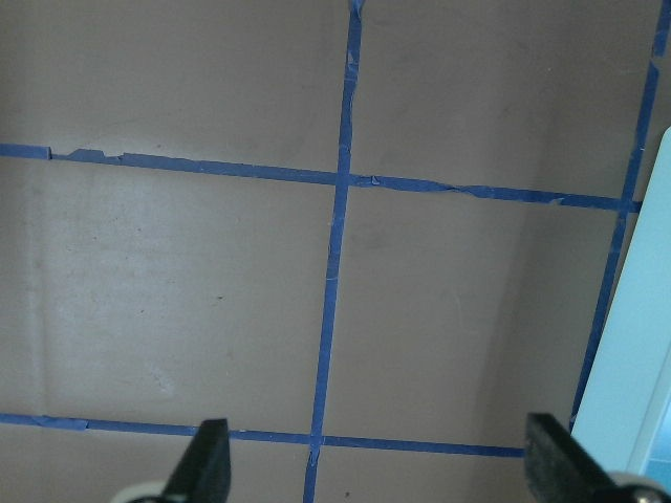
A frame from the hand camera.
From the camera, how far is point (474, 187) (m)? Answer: about 0.397 m
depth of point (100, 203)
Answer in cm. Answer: about 39.2 cm
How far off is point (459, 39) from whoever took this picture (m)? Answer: about 0.371 m
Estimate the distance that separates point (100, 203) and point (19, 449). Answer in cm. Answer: about 24.7 cm
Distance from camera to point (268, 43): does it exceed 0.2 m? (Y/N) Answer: Y
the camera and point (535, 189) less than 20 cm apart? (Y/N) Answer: N
